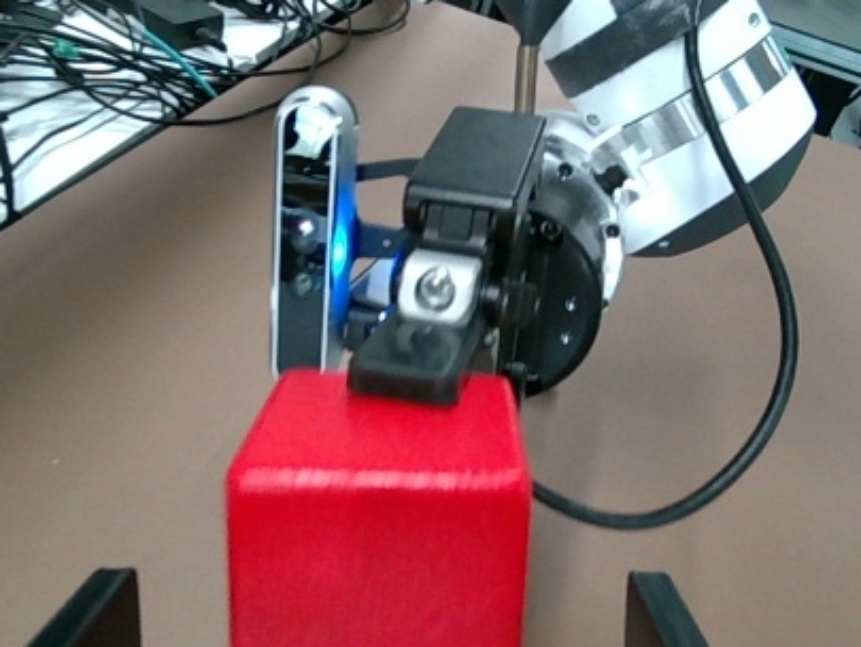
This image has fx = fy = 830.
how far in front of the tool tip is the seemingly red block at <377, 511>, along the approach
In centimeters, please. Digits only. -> 1.5
